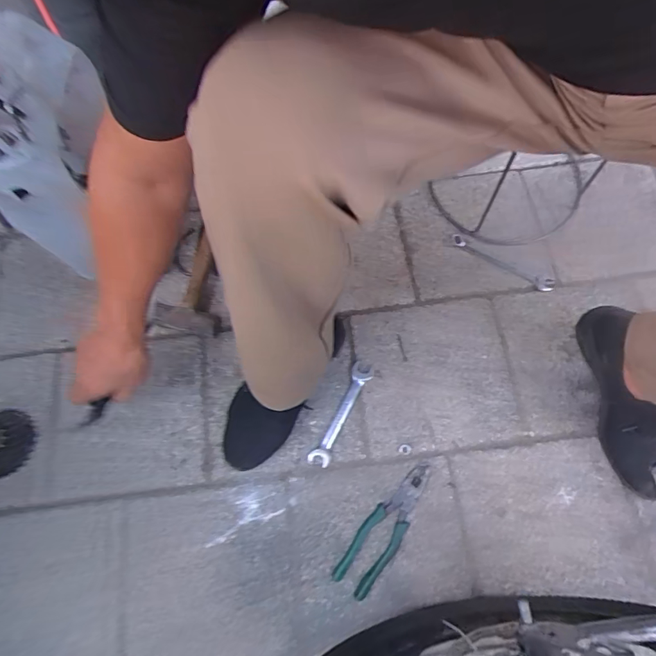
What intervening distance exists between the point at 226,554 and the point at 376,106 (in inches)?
23.89

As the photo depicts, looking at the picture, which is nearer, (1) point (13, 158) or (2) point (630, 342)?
(1) point (13, 158)

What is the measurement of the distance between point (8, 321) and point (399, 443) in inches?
26.86

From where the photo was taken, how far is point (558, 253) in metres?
0.78

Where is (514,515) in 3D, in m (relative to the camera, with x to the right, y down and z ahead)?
(0.271, 0.272, 0.635)

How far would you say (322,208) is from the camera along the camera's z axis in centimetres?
29.9

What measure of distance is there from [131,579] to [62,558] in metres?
0.11

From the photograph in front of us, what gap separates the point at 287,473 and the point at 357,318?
0.28m

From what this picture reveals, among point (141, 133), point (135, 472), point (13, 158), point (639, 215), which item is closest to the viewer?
point (141, 133)

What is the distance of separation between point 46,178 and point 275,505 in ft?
1.74

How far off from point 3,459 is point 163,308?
0.32 metres

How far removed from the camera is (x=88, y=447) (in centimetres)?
66.6

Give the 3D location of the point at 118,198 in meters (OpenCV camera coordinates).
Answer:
(-0.194, -0.120, 0.404)

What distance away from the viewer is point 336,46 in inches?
10.24

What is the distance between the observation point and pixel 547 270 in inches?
30.32

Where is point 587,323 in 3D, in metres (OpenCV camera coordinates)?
(0.396, -0.007, 0.668)

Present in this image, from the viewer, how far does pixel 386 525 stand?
24.94 inches

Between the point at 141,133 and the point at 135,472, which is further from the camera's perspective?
the point at 135,472

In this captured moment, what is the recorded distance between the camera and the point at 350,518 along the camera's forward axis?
64.3cm

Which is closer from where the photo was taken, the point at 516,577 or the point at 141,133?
the point at 141,133

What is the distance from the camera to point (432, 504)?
0.65 metres

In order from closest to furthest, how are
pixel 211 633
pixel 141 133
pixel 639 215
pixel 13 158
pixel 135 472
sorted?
pixel 141 133
pixel 13 158
pixel 211 633
pixel 135 472
pixel 639 215

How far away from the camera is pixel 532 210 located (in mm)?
817
